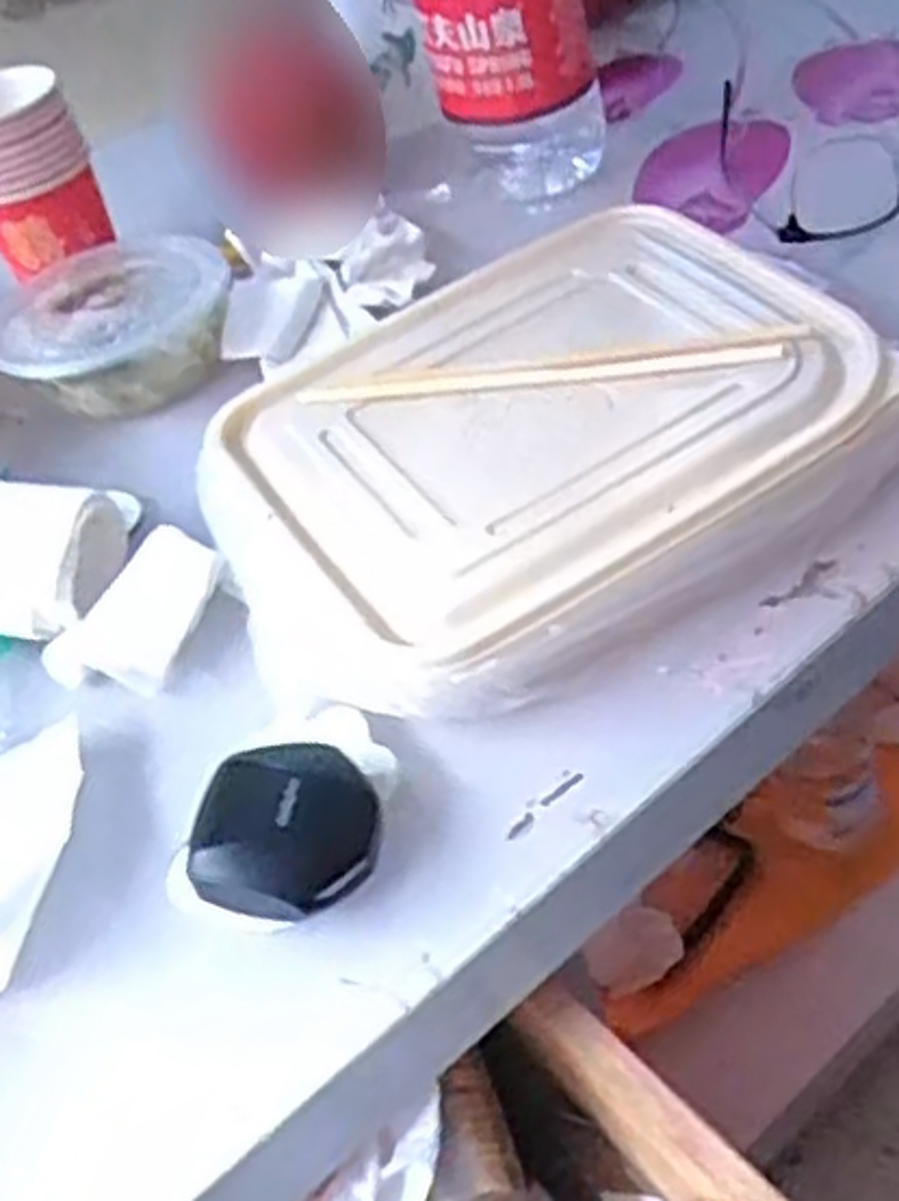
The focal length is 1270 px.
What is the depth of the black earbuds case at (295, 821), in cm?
37.9
